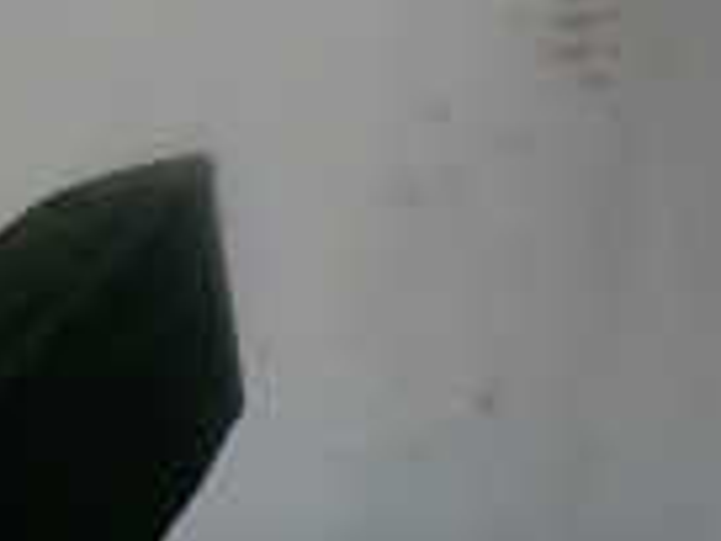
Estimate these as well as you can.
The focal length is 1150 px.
For this image, determine the depth of the point at <665, 373>. Use centimeters. Format: JSON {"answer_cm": 37.8}
how far away is the point at <686, 151> from the camera in this shot
Use centimeters. Format: JSON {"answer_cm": 37.6}
How far from the camera would you say the point at <347, 384> is? Use centimeters. Format: JSON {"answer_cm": 42.6}
How far is the point at <601, 304> from where the picture was taken? Use centimeters. Format: JSON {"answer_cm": 38.8}
